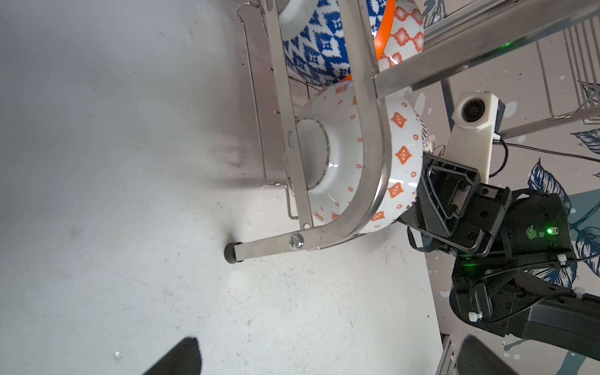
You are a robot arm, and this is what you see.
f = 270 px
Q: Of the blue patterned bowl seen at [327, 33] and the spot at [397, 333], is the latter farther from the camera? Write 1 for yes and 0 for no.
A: 1
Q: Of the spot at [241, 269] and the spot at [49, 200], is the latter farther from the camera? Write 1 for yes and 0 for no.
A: 0
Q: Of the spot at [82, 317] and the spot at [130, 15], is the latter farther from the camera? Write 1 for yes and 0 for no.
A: 1
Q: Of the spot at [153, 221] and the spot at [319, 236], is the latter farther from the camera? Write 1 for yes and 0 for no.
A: 0
